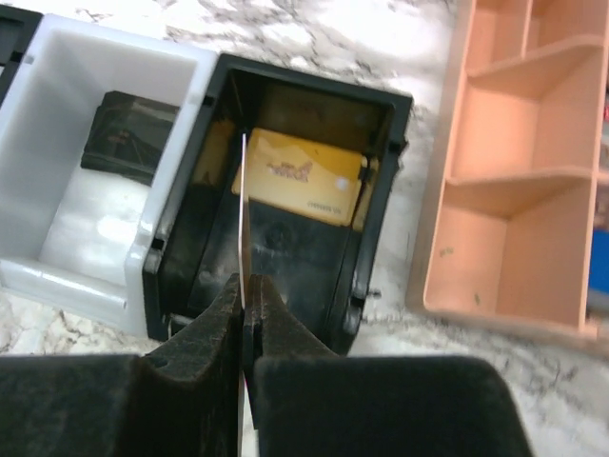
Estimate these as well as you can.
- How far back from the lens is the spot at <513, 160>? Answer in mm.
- approx. 291mm
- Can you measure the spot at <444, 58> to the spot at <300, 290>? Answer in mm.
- approx. 218mm
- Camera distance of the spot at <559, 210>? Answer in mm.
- approx. 246mm
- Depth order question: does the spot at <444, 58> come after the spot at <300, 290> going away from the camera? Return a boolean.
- true
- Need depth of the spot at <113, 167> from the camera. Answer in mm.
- approx. 301mm
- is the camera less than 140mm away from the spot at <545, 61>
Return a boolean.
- false
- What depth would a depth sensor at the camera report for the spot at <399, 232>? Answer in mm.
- approx. 307mm
